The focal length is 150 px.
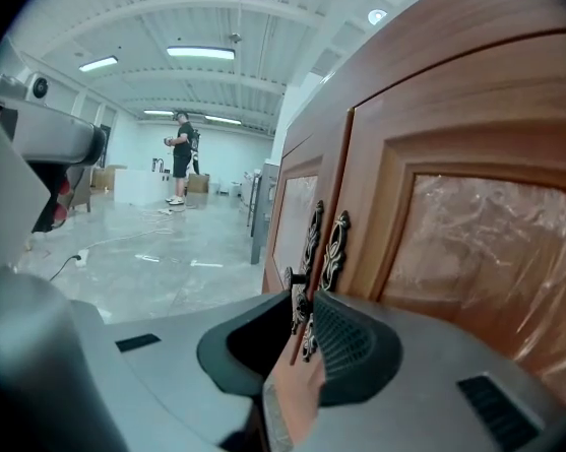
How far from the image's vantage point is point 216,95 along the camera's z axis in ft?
14.268

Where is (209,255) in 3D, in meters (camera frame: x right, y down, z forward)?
(-0.810, 0.330, 1.639)

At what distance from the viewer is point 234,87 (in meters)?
3.810

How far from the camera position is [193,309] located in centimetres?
89.7

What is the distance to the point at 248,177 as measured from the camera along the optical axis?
12.901ft

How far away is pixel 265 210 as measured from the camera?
146.5 cm

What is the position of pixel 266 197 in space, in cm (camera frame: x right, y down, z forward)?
(-15.5, -26.6, 142.9)

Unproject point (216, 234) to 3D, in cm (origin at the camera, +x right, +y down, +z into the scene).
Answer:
(-101.7, 13.3, 230.8)

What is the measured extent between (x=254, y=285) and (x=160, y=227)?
1.875 m

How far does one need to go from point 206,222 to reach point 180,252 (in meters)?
1.262

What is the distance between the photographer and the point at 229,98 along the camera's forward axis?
4485mm

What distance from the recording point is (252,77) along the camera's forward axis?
3.210 metres

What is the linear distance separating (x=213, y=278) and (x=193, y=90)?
644.2 cm

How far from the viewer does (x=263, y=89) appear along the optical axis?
11.332 feet

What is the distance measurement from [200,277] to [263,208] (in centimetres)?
83.1

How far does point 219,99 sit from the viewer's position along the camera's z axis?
4.569 meters
